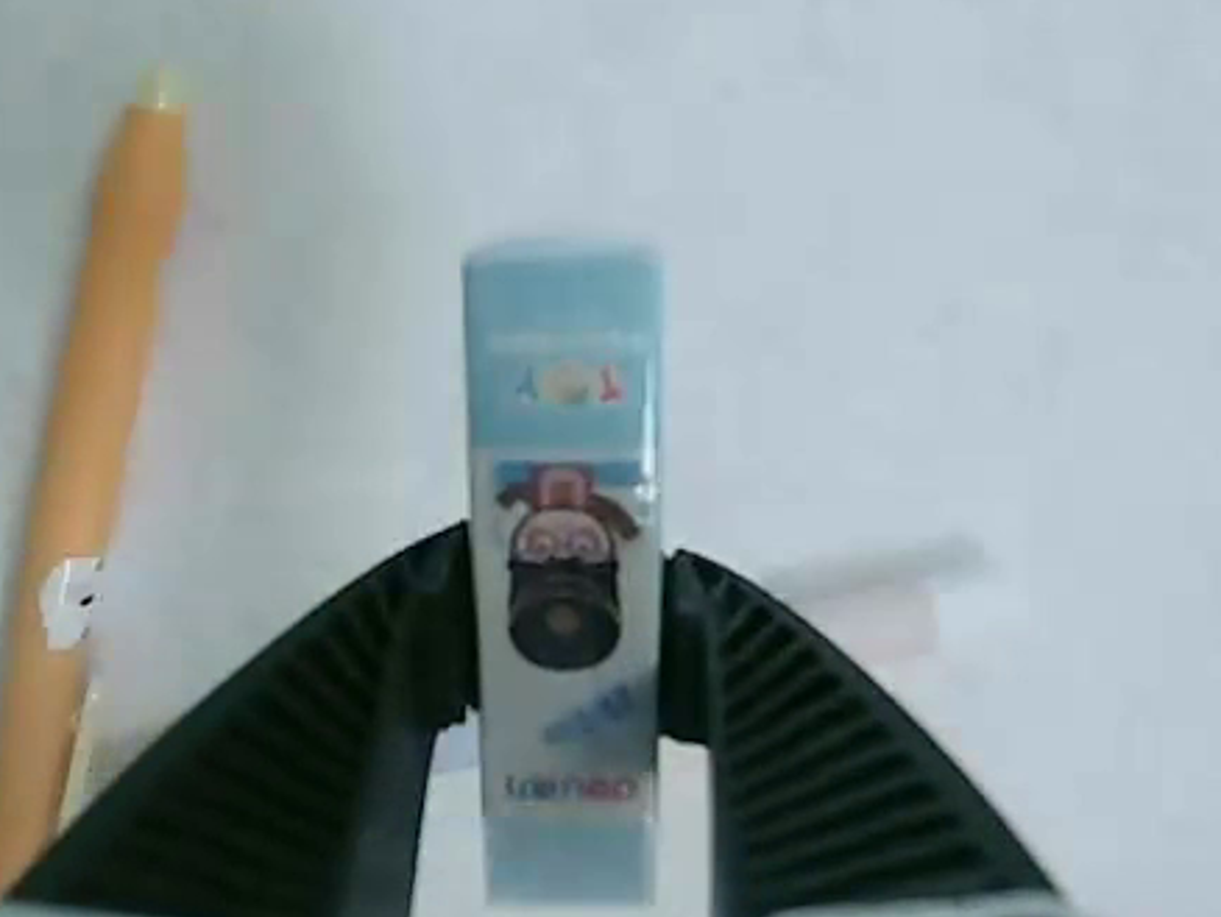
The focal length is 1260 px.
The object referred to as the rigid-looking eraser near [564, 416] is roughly 7 centimeters long.
